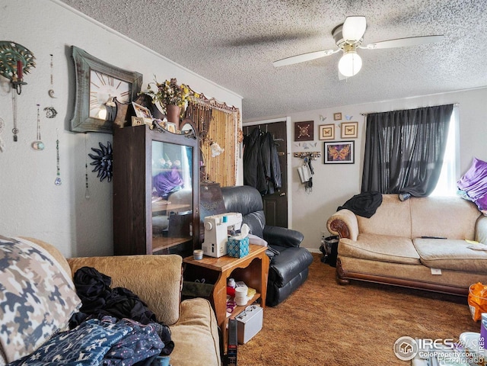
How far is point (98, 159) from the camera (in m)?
1.653
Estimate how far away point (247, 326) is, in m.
1.787
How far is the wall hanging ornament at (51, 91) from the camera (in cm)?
141.3
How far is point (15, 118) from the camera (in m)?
1.265
